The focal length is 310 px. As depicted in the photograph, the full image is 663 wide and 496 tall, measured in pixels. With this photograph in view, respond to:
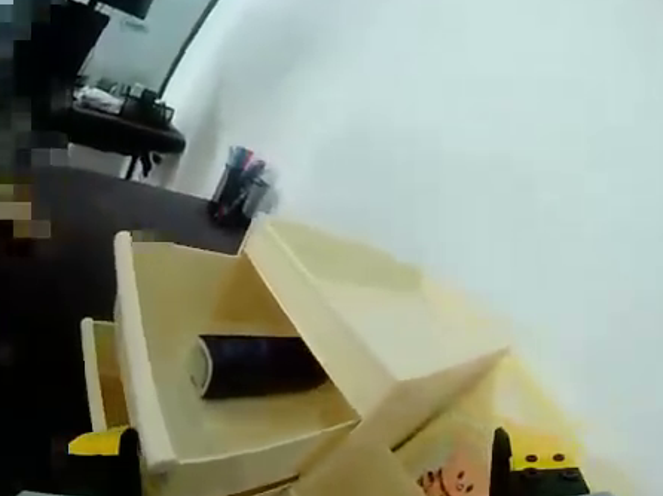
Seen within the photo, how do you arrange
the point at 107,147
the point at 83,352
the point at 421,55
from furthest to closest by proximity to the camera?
the point at 107,147 > the point at 421,55 > the point at 83,352

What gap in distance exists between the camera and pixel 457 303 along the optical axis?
0.325m

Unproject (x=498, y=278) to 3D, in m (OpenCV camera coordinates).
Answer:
(0.176, 0.027, 0.299)

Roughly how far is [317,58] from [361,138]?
30.4 cm

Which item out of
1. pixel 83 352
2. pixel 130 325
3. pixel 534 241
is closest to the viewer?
pixel 130 325

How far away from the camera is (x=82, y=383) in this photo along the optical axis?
154 mm

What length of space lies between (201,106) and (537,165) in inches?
46.88

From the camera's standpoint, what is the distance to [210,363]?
5.44 inches

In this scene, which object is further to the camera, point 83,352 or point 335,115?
point 335,115

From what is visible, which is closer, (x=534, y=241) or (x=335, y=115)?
(x=534, y=241)

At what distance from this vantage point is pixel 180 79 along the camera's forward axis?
5.074 ft

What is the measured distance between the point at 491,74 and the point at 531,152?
135 mm

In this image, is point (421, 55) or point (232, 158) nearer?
point (421, 55)

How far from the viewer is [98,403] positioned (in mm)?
108

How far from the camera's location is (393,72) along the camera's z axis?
46.6 centimetres

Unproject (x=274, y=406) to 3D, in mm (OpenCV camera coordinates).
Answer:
(-31, 86, 155)

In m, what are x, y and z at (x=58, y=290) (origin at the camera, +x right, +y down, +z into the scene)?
(-0.248, 0.029, 0.207)

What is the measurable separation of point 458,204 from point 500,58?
0.759ft

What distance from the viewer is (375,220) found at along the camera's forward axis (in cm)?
43.2

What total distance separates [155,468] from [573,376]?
0.327 metres

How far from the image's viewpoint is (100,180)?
439 mm

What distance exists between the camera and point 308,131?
0.585 m

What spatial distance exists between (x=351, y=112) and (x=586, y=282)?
1.440 feet
